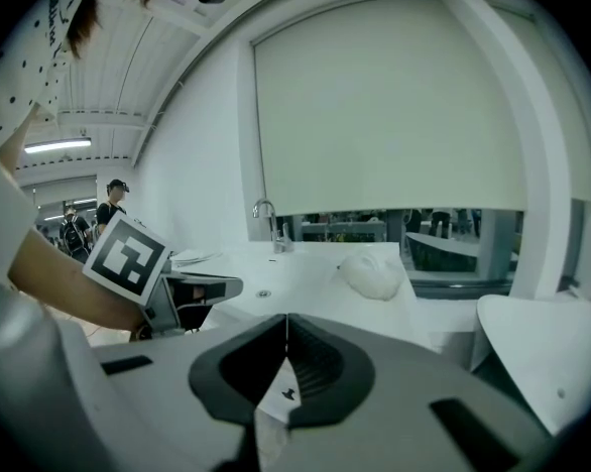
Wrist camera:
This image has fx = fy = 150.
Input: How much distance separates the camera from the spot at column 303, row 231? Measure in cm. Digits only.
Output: 147.0
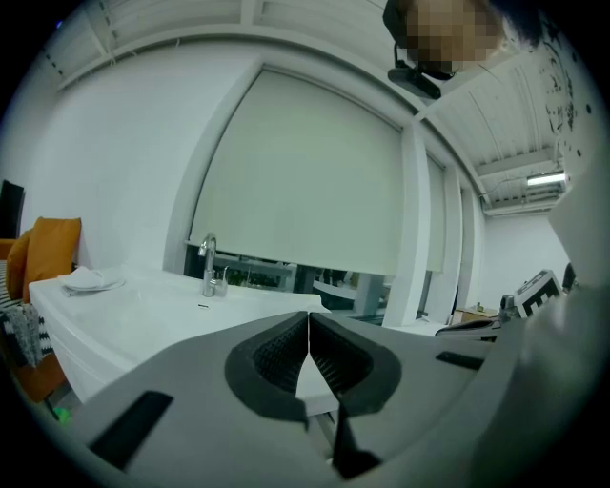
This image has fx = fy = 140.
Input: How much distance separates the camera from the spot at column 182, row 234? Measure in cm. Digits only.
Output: 63.4
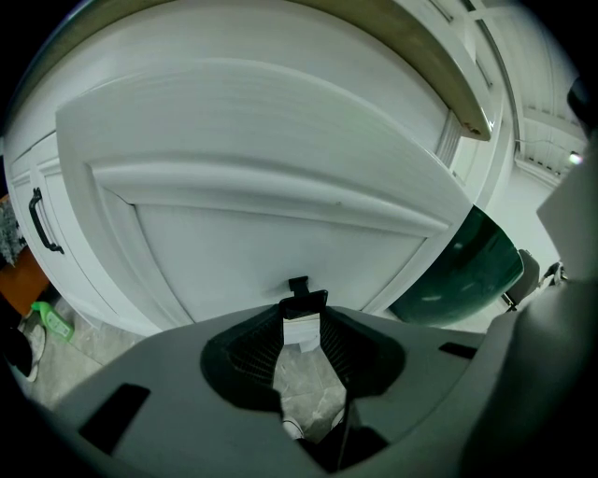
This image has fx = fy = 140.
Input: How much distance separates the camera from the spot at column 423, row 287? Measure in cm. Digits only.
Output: 51.7
